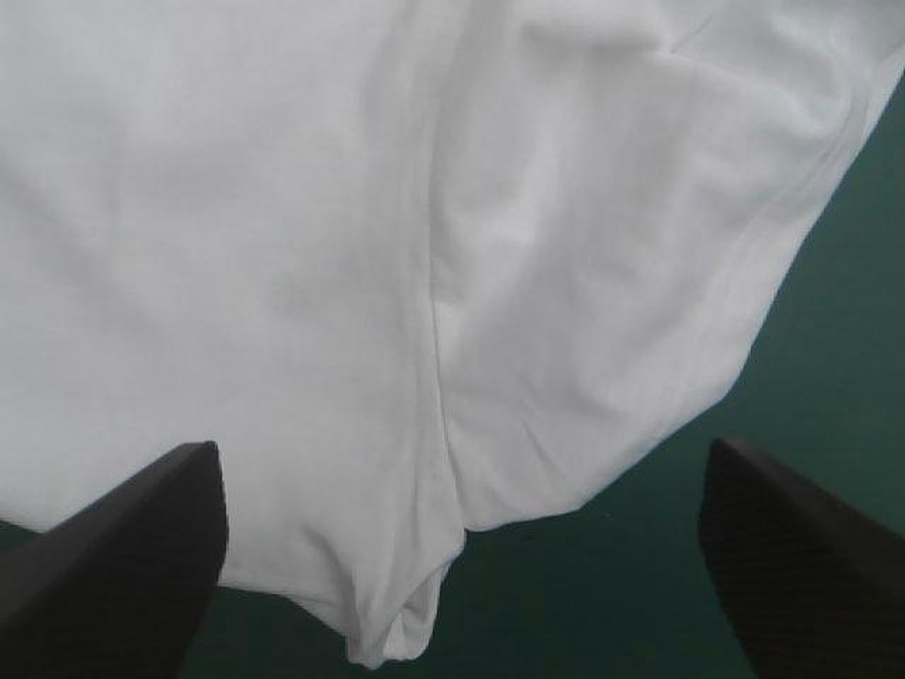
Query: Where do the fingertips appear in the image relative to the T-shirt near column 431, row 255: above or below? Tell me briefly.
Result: In the image, the fingertips are below the T-shirt near column 431, row 255.
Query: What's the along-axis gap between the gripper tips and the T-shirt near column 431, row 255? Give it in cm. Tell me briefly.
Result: About 9 centimetres along the axis.
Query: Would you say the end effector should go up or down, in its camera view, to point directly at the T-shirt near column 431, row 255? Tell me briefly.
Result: Move the hand up.
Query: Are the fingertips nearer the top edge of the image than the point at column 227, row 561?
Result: Yes.
